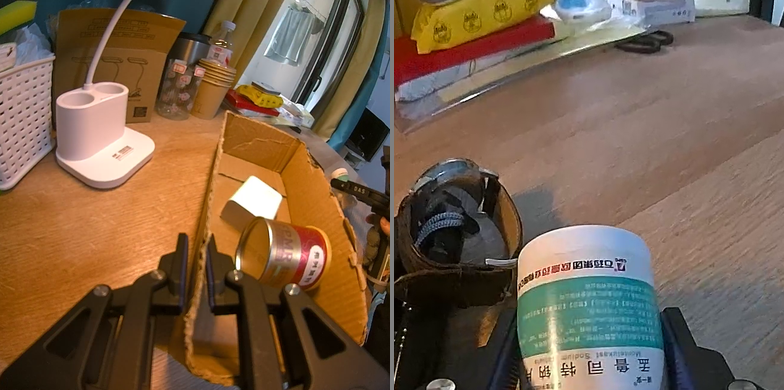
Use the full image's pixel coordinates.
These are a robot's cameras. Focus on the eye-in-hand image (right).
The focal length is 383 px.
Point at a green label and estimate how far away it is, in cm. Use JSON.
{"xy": [590, 338], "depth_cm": 9.5}
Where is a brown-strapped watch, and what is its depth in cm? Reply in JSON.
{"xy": [460, 245], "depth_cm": 17.2}
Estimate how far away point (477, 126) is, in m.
0.266
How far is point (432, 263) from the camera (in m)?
0.133
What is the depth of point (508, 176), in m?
0.222
